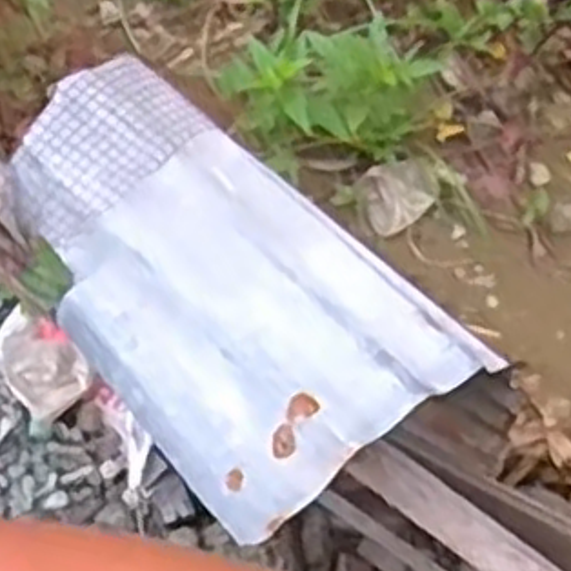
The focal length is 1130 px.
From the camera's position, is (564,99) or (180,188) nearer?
(180,188)

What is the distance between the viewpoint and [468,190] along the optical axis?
1452 mm

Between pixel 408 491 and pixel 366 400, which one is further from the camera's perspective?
pixel 408 491

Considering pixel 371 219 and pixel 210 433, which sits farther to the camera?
pixel 371 219

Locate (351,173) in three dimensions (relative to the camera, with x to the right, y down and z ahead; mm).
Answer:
(86, -145, 1470)

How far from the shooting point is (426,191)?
4.771 feet

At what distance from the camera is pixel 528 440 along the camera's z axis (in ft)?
4.33

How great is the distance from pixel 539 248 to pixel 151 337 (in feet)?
1.98

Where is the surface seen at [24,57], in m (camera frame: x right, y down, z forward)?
(-0.311, -0.272, 1.332)

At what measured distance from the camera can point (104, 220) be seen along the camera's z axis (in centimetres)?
102.2

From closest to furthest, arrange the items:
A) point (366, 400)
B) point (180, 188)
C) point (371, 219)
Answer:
point (366, 400)
point (180, 188)
point (371, 219)

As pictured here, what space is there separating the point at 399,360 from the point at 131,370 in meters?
0.24

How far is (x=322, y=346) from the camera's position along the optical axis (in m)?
0.94

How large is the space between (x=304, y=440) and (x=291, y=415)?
0.02 meters

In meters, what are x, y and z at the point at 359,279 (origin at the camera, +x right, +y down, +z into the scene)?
(0.064, -0.006, 0.996)

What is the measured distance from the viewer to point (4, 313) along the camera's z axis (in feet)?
5.17

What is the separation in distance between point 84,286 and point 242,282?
0.545 ft

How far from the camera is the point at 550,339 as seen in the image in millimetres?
1362

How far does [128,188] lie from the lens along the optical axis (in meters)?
1.03

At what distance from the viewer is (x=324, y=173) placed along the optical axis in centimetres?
148.4

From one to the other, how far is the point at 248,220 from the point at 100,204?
0.14 metres

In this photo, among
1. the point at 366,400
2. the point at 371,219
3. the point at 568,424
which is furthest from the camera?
the point at 371,219

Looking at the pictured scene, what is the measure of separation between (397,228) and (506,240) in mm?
136
